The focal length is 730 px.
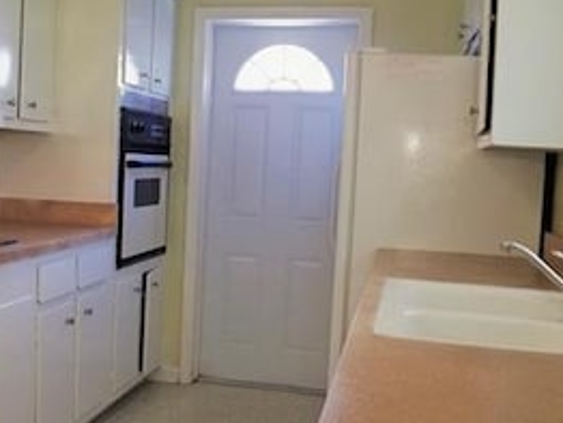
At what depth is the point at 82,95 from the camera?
3.43m

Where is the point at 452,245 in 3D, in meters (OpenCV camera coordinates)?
(0.65, 0.13, 2.86)

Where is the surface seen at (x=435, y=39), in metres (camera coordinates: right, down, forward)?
(0.80, -0.91, 3.88)

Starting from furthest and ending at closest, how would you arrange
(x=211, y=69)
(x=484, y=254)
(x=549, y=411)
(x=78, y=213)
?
(x=211, y=69), (x=78, y=213), (x=484, y=254), (x=549, y=411)

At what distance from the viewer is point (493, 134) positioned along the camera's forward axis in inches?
84.3

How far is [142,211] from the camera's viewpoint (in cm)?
368

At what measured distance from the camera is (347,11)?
12.8ft

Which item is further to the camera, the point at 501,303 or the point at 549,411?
the point at 501,303

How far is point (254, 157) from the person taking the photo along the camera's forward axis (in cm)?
411

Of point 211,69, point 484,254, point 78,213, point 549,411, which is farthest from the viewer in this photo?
point 211,69

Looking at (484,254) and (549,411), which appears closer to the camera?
(549,411)

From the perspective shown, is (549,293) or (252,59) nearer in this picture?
(549,293)

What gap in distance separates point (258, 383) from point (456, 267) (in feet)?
6.51

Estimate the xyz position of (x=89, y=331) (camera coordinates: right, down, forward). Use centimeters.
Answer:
(-86, 54, 319)

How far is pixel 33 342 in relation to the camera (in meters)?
2.70

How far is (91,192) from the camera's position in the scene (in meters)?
3.42

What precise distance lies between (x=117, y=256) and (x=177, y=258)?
2.22ft

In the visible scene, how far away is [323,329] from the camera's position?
412 cm

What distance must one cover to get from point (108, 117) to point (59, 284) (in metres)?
0.92

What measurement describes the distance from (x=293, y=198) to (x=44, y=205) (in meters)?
1.37

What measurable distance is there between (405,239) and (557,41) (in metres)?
1.01

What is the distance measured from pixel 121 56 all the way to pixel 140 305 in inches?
50.7

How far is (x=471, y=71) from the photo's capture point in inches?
110
